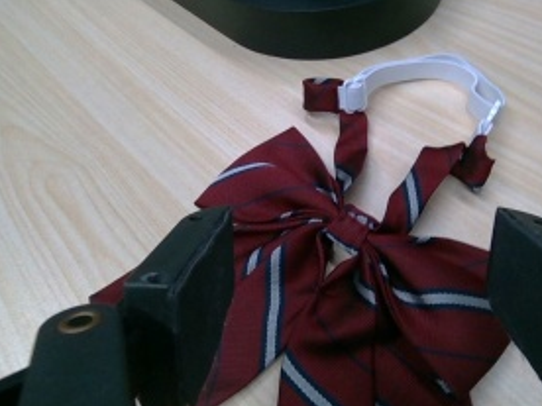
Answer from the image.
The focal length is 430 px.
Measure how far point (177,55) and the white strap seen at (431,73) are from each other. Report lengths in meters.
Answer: 0.144
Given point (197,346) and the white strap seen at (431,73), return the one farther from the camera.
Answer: white strap seen at (431,73)
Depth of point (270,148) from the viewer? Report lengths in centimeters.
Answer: 19.5
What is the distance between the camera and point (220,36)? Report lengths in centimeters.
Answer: 25.9
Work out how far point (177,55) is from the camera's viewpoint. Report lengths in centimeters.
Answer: 25.5
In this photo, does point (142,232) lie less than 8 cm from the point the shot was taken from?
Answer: nope
